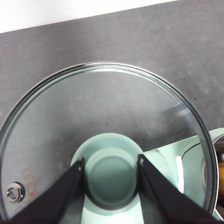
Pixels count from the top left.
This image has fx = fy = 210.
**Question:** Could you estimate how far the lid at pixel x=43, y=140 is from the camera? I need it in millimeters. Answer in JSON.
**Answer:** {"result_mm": 441}

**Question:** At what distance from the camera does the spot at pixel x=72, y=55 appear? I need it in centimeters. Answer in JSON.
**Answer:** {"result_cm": 51.4}

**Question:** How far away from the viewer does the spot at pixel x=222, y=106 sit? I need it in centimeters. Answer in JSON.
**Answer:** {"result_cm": 51.4}

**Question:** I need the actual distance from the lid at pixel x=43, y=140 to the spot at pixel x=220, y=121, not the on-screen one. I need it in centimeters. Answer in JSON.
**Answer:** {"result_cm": 40.5}

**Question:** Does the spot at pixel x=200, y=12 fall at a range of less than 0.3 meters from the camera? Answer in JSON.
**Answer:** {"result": false}

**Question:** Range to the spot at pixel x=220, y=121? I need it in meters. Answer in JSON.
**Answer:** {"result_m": 0.500}

